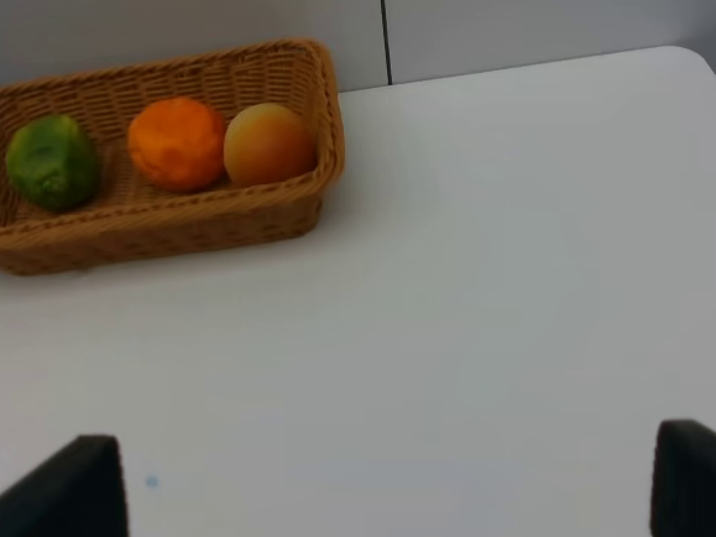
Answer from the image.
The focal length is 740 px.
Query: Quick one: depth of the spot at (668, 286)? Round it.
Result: 48 centimeters from the camera.
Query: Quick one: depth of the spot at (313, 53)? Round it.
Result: 60 centimeters from the camera.
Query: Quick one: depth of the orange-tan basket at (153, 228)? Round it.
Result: 50 centimeters from the camera.
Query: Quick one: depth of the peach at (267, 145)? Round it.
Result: 52 centimeters from the camera.
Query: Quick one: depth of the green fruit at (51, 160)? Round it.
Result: 55 centimeters from the camera.
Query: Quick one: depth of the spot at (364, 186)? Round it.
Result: 59 centimeters from the camera.
